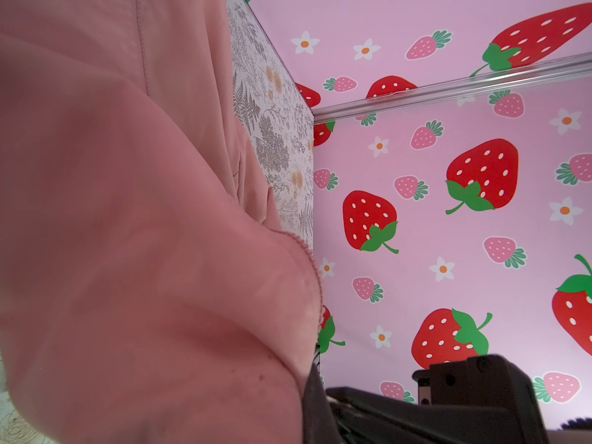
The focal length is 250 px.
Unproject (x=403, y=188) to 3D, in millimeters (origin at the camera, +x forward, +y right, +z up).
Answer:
(731, 318, 90)

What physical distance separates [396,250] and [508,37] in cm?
51.6

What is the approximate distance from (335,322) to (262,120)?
1.925ft

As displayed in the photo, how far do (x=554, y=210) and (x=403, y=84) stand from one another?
47.9 centimetres

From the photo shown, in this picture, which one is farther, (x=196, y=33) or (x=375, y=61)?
(x=375, y=61)

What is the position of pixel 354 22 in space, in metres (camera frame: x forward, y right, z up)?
(0.528, 0.121, 0.385)

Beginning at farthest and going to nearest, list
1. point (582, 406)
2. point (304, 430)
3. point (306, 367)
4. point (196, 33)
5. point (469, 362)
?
point (582, 406) → point (196, 33) → point (469, 362) → point (306, 367) → point (304, 430)

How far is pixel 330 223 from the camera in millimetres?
807

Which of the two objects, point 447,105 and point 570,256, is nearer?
point 570,256

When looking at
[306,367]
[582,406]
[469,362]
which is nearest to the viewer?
[306,367]

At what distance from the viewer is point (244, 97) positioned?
433 mm

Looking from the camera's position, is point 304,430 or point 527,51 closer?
point 304,430

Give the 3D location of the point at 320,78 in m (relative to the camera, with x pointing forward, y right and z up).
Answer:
(0.691, 0.067, 0.363)

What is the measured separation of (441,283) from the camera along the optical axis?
0.666 metres

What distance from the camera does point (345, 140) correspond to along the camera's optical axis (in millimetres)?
817

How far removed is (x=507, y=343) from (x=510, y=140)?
482 millimetres

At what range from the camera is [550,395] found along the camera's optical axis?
1.809 ft

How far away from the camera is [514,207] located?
2.034 feet

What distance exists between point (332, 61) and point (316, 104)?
177 mm

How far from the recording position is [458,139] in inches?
27.07

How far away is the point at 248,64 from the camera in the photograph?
44.7 centimetres

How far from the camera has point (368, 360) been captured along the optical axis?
71.9 centimetres

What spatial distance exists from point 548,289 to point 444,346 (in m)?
0.273
